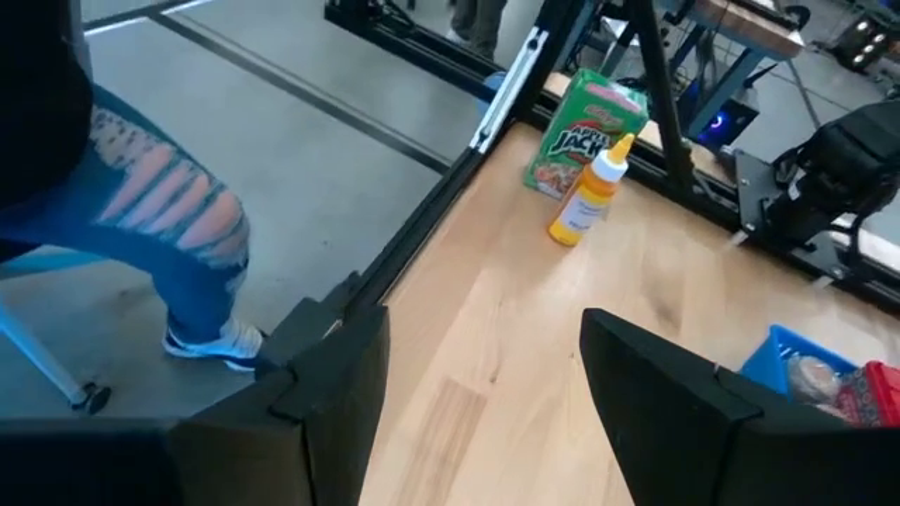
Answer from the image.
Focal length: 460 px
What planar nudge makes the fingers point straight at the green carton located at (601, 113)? right: 5.0 in and up: 1.1 in
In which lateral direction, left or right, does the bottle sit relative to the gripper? right
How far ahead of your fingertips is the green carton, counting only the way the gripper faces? ~13.3 in
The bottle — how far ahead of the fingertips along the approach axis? ~11.7 in
